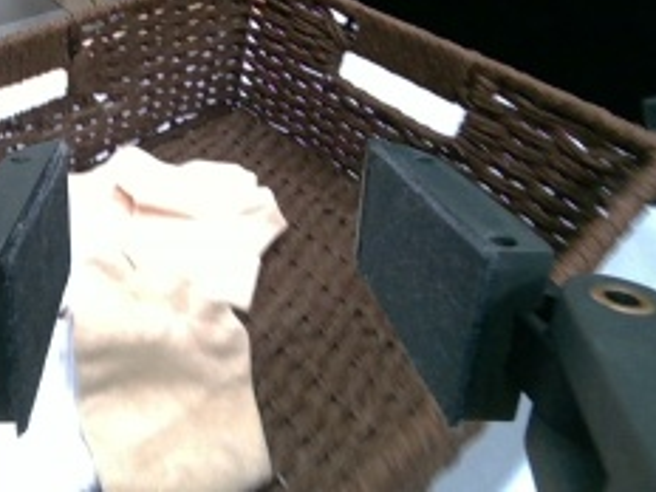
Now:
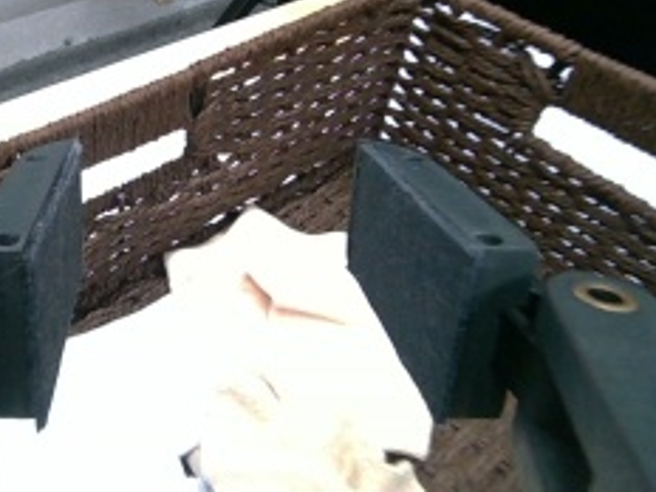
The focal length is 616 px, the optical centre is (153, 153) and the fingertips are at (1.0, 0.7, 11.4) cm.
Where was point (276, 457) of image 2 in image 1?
[129, 303]
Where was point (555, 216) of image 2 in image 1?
[360, 141]
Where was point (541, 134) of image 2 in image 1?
[345, 75]
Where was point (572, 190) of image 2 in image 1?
[368, 118]
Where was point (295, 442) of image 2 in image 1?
[145, 294]
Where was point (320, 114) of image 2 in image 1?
[182, 68]
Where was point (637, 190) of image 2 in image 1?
[407, 111]
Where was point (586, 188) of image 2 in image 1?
[376, 114]
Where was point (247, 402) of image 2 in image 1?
[108, 269]
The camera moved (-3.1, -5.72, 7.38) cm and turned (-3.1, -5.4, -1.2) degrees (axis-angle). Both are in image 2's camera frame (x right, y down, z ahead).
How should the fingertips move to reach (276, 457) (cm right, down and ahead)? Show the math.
In image 1: (129, 303)
Lens distortion: small
Without the rotation = (129, 303) rotated by (3.1, 5.4, 1.2) degrees = (184, 268)
Parallax in y = 268 - 457 = -189 px
Pixels from centre = 268 - 153 = 115 px
Depth = (focal length * move down - pixels from centre * move ahead) / parallax = (616 * (-5.72) - 115 * 7.38) / (-189) = (-3523.52 - 848.7) / (-189) = -4372.22 / (-189) = 23.1 cm
Right of the camera = (x - centre x) * depth / focal length = (276 - 153) * 23.1 / 616 = 4.6 cm
Down from the camera = (y - centre y) * depth / focal length = (457 - 153) * 23.1 / 616 = 11.4 cm
From the fingertips = (right, down, depth) - fingertips = (4.6, 11.4, 23.1) - (1.0, 0.7, 11.4) = (3.6, 10.7, 11.7) cm
If I closed now, would that point be between the fingertips? no
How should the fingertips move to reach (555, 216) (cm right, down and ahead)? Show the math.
In image 1: (360, 141)
Lens distortion: small
Without the rotation = (360, 141) rotated by (3.1, 5.4, 1.2) degrees = (428, 112)
Parallax in x = 428 - 555 = -127 px
Pixels from centre = 428 - 153 = 275 px
Depth = (focal length * move right - pixels from centre * move ahead) / parallax = (616 * (-3.1) - 275 * 7.38) / (-127) = (-1909.6 - 2029.5) / (-127) = -3939.1 / (-127) = 31.0 cm
Right of the camera ≈ 20.4 cm
Down from the camera ≈ 3.2 cm
From the fingertips = (right, down, depth) - fingertips = (20.4, 3.2, 31.0) - (1.0, 0.7, 11.4) = (19.4, 2.5, 19.6) cm
If I closed now, would that point be between the fingertips? no
